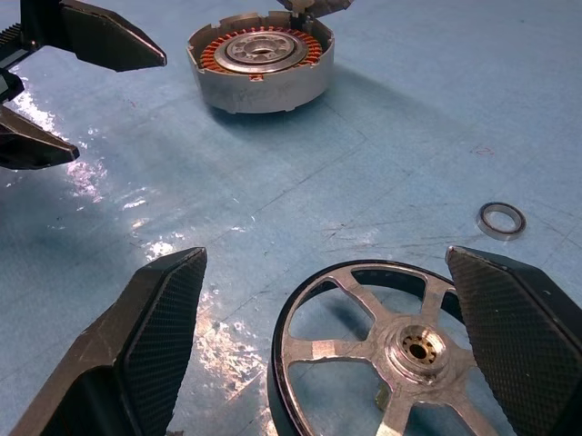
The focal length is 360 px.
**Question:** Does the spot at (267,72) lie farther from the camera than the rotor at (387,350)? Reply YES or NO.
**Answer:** YES

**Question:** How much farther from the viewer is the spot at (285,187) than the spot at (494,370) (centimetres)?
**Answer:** 11.0 centimeters

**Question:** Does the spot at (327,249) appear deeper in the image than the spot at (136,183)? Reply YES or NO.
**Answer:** NO

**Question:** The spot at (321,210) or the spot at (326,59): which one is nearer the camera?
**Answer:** the spot at (321,210)

